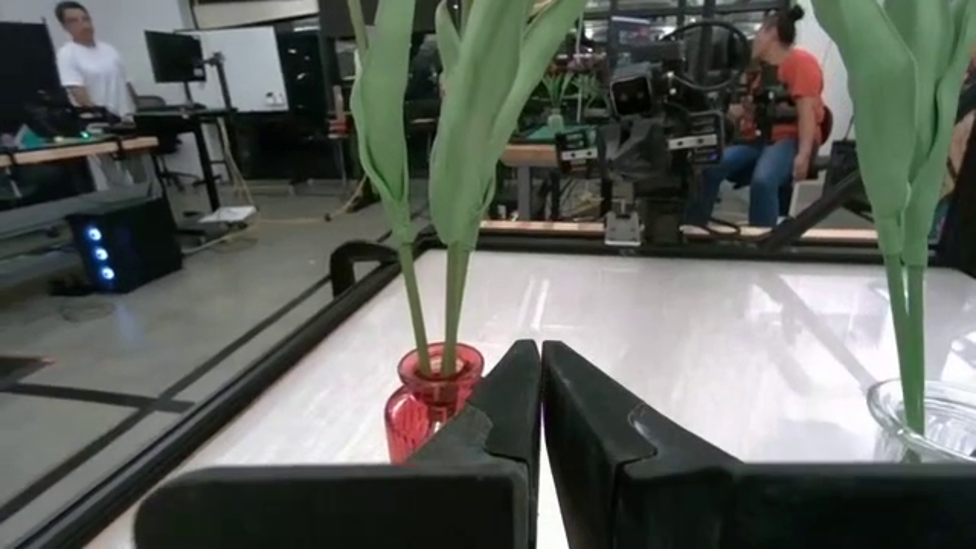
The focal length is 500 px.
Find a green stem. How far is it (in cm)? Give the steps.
Location: (912, 375)
Edges: (913, 266), (913, 427)
Size in the image = 427 - 266 = 161 px
Actual size ≈ 5.3 cm
Depth = focal length · actual size / size in the image = 500 · 5.3 / 161 = 16.5 cm
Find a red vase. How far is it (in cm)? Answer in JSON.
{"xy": [424, 403], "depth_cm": 19.6}
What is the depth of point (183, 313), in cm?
262.6
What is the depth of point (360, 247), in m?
0.686
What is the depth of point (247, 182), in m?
5.451
